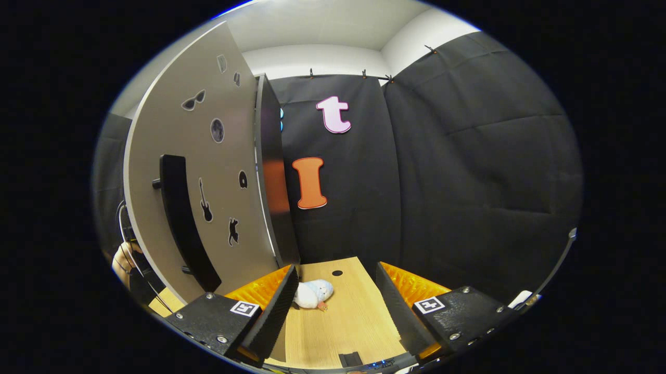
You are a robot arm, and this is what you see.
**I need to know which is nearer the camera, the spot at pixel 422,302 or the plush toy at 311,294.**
the spot at pixel 422,302

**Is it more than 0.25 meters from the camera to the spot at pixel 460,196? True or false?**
true

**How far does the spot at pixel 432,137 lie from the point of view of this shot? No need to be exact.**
0.57 meters

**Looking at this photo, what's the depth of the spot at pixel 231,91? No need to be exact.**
0.19 meters

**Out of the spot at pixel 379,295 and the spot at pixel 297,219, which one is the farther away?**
the spot at pixel 297,219

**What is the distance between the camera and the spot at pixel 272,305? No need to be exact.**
0.07 meters

